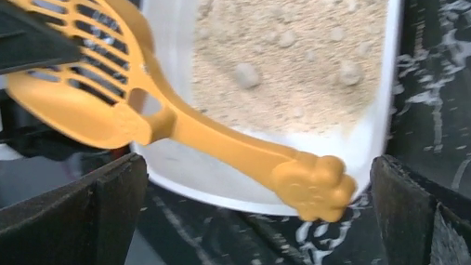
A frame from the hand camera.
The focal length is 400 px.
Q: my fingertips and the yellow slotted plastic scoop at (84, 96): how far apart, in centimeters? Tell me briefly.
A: Right now, the yellow slotted plastic scoop at (84, 96) is 17.7 cm from the gripper tips.
